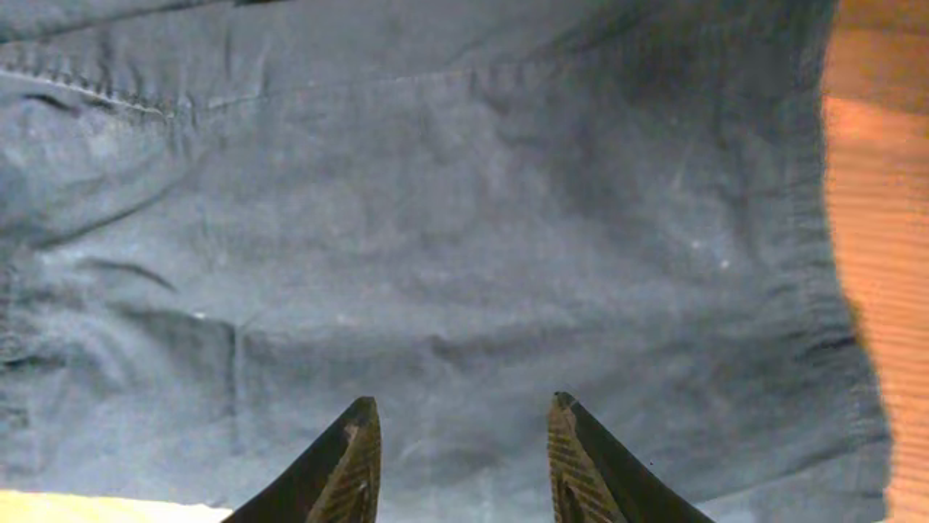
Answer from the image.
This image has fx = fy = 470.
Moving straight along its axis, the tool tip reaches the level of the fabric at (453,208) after 14.1 centimetres.
